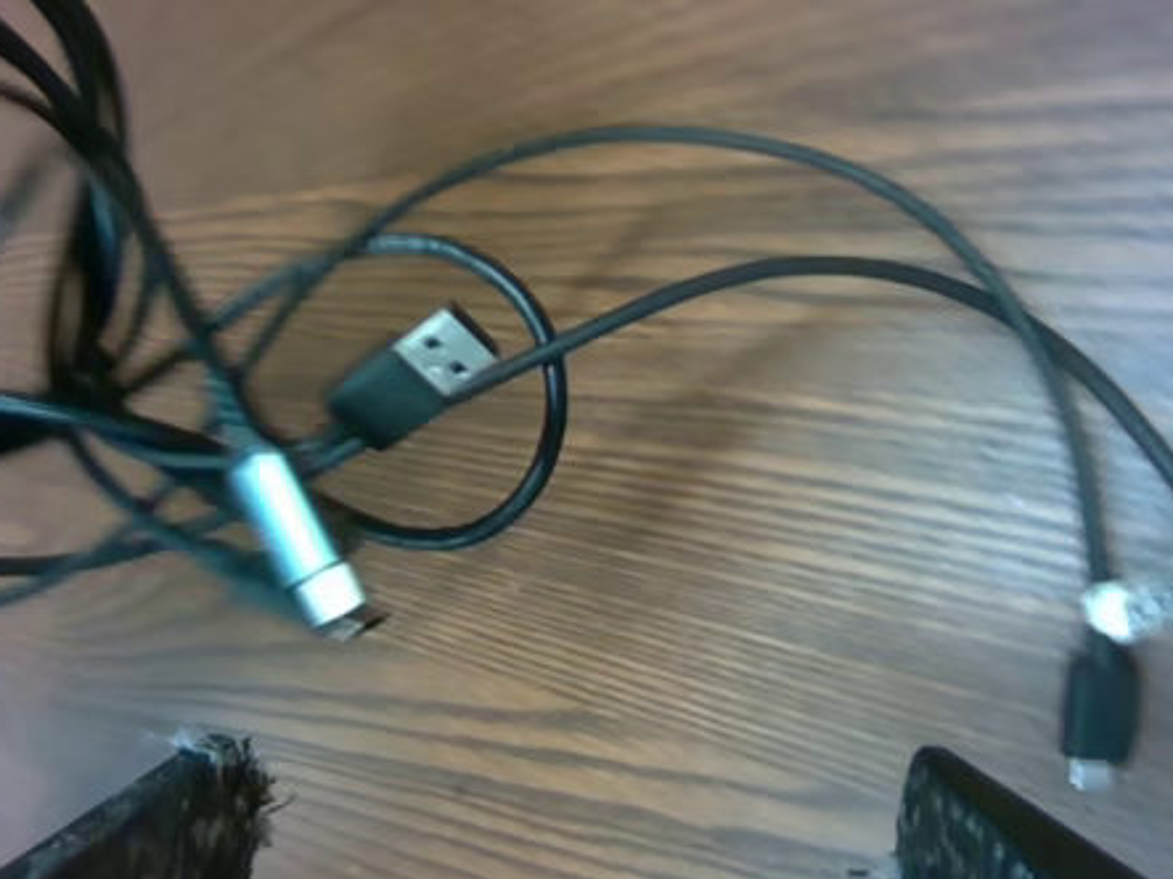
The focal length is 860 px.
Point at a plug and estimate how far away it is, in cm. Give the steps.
Pixel: (1102, 687)
Edge pixels: (1095, 791), (1105, 640)
Size in pixels = √((1105 - 1095)² + (791 - 640)²) = 151 px
Actual size ≈ 3.1 cm
Distance = focal length · actual size / size in pixels = 860 · 3.1 / 151 = 17.7 cm
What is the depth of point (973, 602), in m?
0.190
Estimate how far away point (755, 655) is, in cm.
21.9
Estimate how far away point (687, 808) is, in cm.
22.8
